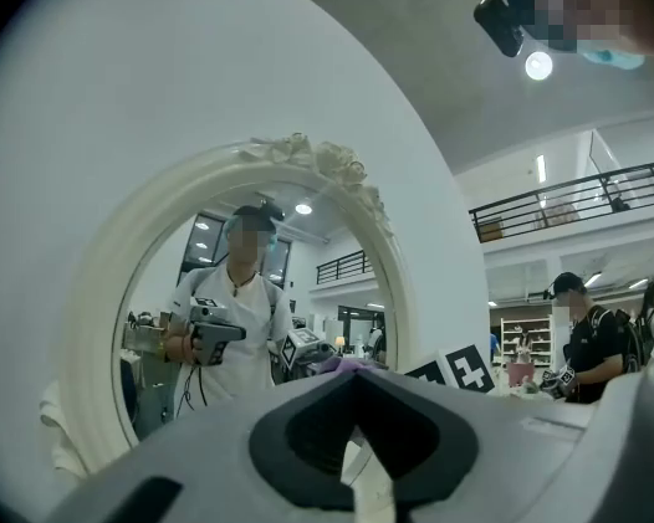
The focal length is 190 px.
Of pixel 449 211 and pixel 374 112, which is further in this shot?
pixel 449 211

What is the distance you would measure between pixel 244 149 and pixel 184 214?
4.26 inches

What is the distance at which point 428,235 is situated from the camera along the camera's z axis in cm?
54.1

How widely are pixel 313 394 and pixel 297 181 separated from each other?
28.7cm

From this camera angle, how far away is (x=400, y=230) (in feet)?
1.379

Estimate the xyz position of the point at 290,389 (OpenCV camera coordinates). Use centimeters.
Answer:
(-1.9, 6.1, 7.8)

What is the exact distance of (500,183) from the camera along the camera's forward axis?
2930 mm

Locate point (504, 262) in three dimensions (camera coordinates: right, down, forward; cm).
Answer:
(307.8, -5.3, 247.2)

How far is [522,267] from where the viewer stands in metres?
2.330

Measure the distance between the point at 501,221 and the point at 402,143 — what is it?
147.25 inches

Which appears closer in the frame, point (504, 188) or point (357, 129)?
point (357, 129)

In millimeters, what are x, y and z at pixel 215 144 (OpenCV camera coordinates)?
(-140, -147, 204)

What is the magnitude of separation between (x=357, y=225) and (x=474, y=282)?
1010mm

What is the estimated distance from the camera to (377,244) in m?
0.374

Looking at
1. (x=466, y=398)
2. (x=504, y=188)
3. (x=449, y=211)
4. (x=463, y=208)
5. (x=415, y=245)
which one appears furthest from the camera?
(x=504, y=188)

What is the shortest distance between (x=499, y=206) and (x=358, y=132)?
4194 mm

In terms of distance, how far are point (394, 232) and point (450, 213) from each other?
68.3 centimetres

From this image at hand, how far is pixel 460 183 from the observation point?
3.628 meters

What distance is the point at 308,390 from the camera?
3.00 inches

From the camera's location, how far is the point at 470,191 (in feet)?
11.353

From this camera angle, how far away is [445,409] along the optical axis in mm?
50

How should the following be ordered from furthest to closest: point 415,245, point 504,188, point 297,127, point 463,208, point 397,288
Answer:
point 504,188 > point 463,208 > point 415,245 > point 397,288 > point 297,127

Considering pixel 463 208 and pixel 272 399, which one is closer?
pixel 272 399
